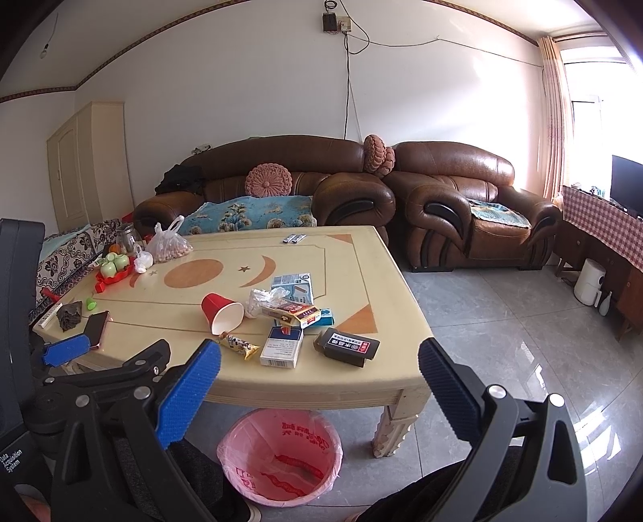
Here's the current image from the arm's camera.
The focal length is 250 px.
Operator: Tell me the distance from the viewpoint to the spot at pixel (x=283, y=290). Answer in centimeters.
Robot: Estimated at 52.2 centimeters.
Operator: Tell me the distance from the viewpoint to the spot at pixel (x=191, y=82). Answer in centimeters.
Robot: Estimated at 171.8 centimeters.
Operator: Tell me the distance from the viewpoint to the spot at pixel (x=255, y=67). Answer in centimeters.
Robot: Estimated at 168.1 centimeters.
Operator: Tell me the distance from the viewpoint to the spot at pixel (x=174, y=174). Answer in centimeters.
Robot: Estimated at 175.5 centimeters.
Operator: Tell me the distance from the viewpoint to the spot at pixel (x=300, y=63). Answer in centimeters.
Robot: Estimated at 167.0 centimeters.
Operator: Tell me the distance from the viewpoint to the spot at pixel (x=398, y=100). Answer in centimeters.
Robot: Estimated at 179.2 centimeters.
